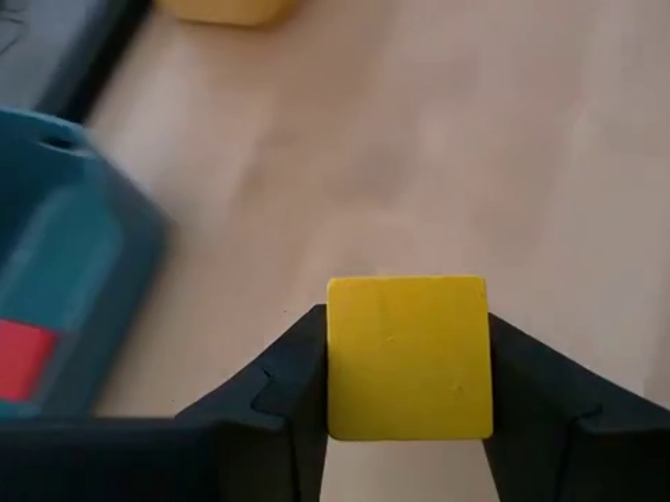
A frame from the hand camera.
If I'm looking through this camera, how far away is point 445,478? 15.6 cm
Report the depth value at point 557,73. 19.9 cm
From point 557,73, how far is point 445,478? 17.7 cm
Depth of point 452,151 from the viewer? 19.9 cm
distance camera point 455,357 7.9 cm
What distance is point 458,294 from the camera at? 8.2 cm
